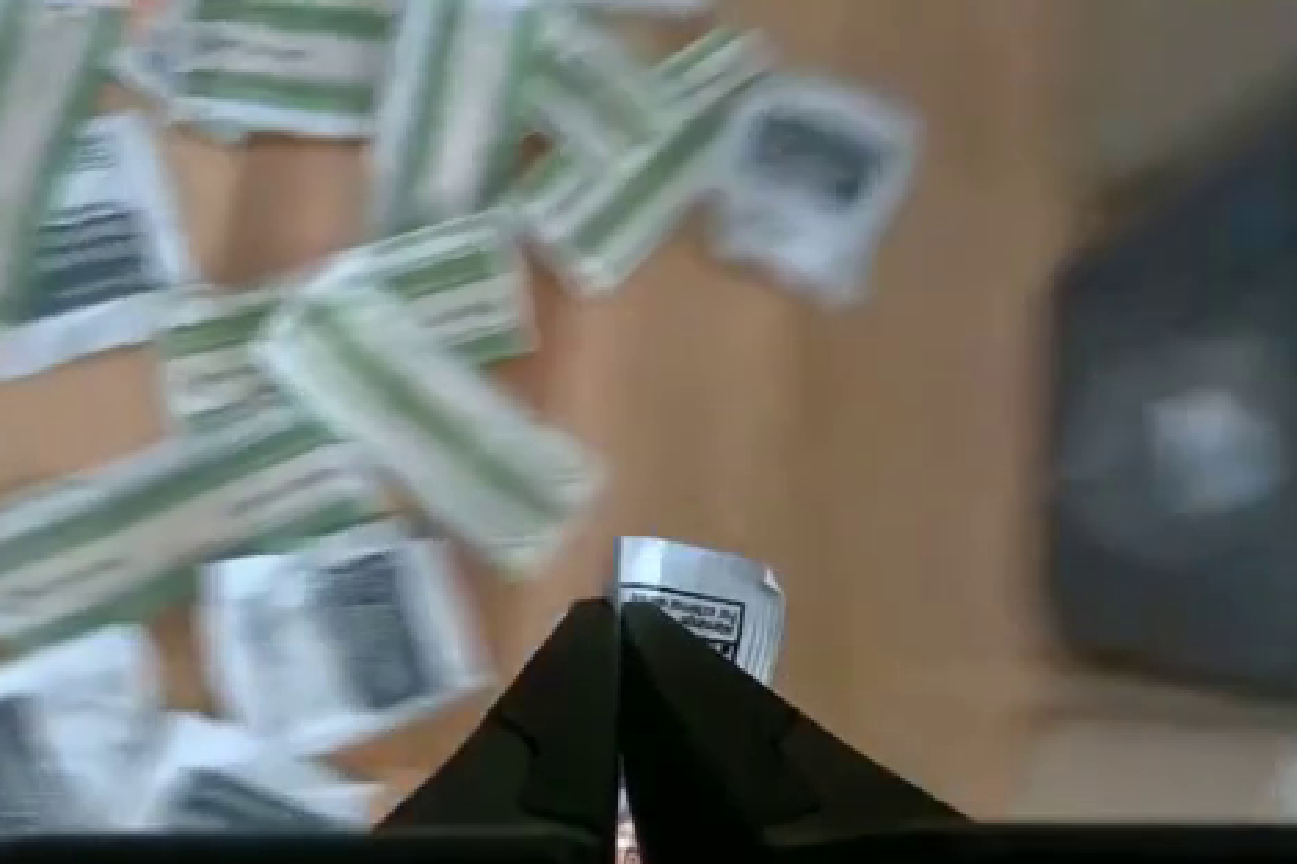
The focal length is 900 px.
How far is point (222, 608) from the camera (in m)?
0.199
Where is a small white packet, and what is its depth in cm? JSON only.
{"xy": [343, 647], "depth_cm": 20.3}
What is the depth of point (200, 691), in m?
0.195
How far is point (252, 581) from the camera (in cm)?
20.1
